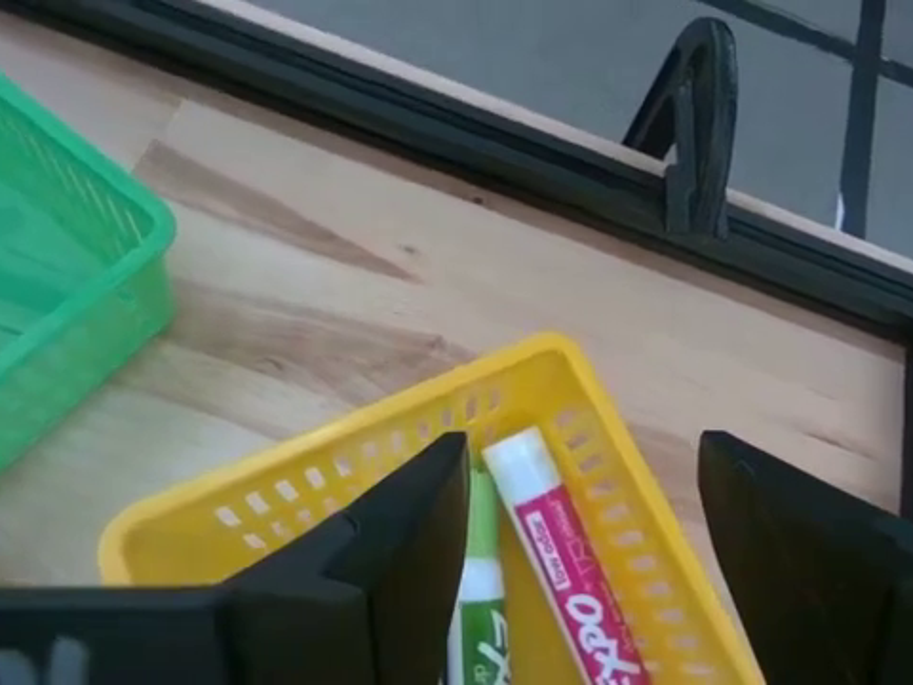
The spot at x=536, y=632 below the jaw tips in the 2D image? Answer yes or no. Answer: Yes.
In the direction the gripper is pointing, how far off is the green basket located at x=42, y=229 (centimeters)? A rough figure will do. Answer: 10 centimeters in the pointing direction.
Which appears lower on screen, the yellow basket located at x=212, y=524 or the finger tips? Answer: The yellow basket located at x=212, y=524 is lower in the camera image.
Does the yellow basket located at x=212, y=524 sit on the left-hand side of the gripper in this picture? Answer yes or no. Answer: Yes.
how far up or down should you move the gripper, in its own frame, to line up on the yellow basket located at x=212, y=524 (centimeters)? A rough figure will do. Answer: The gripper's vertical error to the yellow basket located at x=212, y=524, expressed in its own frame, is 3 centimeters down.
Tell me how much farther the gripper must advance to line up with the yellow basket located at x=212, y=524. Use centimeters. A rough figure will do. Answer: Close to 2 centimeters.
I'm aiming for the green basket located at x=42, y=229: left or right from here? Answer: Confirmed: left.
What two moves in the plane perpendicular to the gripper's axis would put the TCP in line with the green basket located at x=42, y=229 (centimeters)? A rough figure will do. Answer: The alignment correction needed for the green basket located at x=42, y=229 in the end effector's frame is 17 centimeters left and 2 centimeters up.
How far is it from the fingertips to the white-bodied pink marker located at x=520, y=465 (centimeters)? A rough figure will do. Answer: Around 7 centimeters to the white-bodied pink marker located at x=520, y=465.
